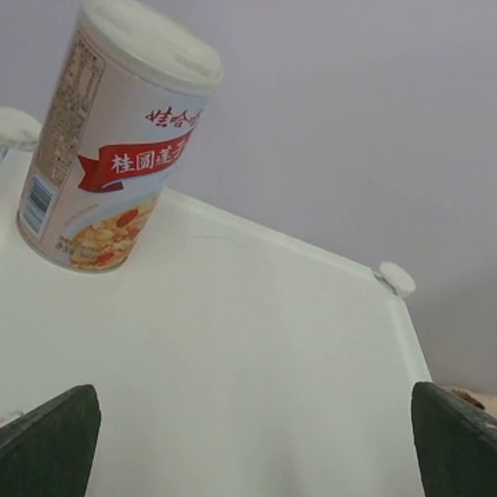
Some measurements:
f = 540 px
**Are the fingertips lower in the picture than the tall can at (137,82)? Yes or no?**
Yes.

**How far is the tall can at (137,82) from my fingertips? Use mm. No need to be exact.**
148 mm.

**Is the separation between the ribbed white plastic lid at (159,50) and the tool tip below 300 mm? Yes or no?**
Yes.

